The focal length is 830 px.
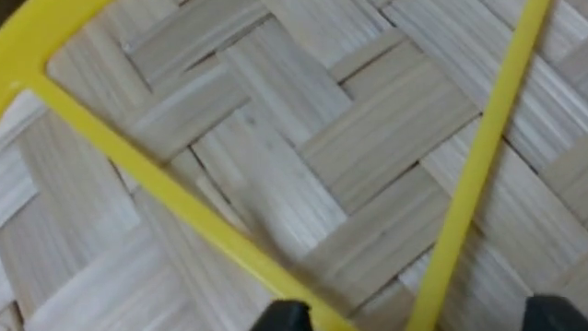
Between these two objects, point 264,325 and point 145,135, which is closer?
point 264,325

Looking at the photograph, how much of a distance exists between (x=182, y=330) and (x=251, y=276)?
1.4 cm

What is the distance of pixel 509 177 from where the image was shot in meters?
0.134

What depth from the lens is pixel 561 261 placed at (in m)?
0.129

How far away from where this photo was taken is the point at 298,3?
154mm

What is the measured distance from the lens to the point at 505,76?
13.9cm

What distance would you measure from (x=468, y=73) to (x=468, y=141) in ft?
0.041

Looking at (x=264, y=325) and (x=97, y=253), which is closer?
(x=264, y=325)

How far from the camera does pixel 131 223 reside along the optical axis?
0.147 meters

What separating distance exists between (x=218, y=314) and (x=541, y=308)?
5.4cm

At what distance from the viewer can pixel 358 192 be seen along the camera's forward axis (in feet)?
0.455

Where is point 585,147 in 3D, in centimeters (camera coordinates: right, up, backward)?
(4.8, 0.3, -13.3)

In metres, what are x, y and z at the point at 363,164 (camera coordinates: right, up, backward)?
(0.012, 0.000, -0.140)

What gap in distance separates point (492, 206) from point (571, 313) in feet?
0.105

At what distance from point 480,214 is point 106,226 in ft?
0.209

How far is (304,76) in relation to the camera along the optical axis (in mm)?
148

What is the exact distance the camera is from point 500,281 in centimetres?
13.0

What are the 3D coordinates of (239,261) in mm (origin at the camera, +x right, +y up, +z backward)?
(-9, -16, -139)

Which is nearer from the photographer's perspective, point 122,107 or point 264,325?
point 264,325

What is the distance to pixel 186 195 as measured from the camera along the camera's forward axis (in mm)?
146

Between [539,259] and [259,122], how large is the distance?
0.053 metres
